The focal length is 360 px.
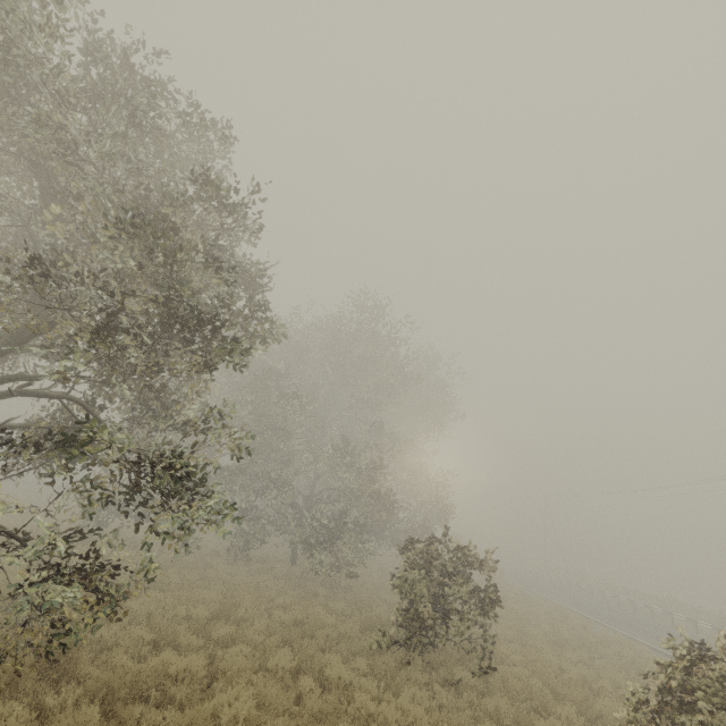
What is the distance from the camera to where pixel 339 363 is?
22266 millimetres

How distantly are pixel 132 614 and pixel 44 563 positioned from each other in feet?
18.7

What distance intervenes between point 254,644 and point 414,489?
19.2m

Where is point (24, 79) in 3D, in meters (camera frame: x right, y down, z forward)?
(-5.33, -4.46, 5.71)

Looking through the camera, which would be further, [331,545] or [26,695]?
[331,545]

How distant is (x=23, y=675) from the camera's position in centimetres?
584

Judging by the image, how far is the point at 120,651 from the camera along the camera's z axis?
7426 mm

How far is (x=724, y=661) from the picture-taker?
6.37m

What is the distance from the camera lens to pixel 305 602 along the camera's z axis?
42.9 ft

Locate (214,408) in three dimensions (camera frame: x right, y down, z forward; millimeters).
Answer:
(-2844, 882, 6973)

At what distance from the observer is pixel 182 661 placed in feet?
23.5

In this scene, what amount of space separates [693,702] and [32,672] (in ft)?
36.9

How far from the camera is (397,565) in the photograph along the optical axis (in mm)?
30031

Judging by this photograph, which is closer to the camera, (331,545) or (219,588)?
(219,588)

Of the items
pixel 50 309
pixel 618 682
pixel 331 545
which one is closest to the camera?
pixel 50 309

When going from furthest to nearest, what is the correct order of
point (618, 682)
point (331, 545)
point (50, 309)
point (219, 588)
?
point (331, 545), point (219, 588), point (618, 682), point (50, 309)

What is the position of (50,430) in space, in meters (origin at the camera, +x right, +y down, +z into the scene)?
(-4.71, 1.02, 5.47)

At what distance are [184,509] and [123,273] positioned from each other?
475cm

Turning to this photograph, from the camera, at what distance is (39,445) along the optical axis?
546 cm

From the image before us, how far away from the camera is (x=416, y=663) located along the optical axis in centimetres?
999

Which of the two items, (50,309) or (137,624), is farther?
(137,624)
